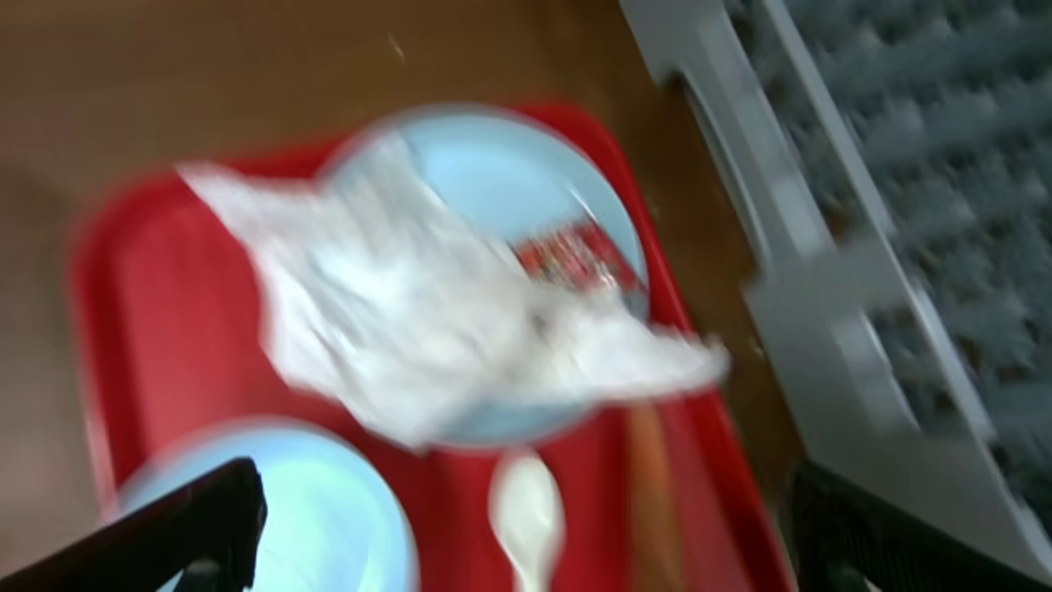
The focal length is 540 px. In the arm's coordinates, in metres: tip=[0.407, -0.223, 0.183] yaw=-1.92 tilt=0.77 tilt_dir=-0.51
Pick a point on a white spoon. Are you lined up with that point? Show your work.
White spoon: at (523, 492)
Spot straight below the gripper: (466, 469)
Gap right in the image: about 0.028 m
Gap up in the image: about -0.011 m
Image right, in the arm's axes = (cos(yaw), sin(yaw)) = (cos(-1.92), sin(-1.92)) = (-0.342, -0.940)
Image up, in the arm's axes = (-sin(yaw), cos(yaw)) = (0.940, -0.342)
Move = gap right * image right + gap up * image up = 0.028 * (-0.342, -0.940) + (-0.011) * (0.940, -0.342) = (-0.020, -0.023) m
Target = tip + move = (0.407, -0.223) + (-0.020, -0.023) = (0.387, -0.246) m
Distance to move = sqrt((-0.020)^2 + (-0.023)^2) = 0.030 m
Lined up (within 0.02 m)? 0.030 >= 0.02, so no
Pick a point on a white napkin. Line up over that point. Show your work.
White napkin: at (415, 328)
Spot straight below the gripper: (466, 469)
Gap right in the image: about -0.029 m
Gap up in the image: about 0.064 m
Image right, in the arm's axes = (cos(yaw), sin(yaw)) = (cos(-1.92), sin(-1.92)) = (-0.342, -0.940)
Image up, in the arm's axes = (-sin(yaw), cos(yaw)) = (0.940, -0.342)
Move = gap right * image right + gap up * image up = -0.029 * (-0.342, -0.940) + 0.064 * (0.940, -0.342) = (0.070, 0.005) m
Target = tip + move = (0.407, -0.223) + (0.070, 0.005) = (0.477, -0.218) m
Distance to move = sqrt(0.070^2 + 0.005^2) = 0.070 m
Already lined up (within 0.02 m)? 0.070 >= 0.02, so no
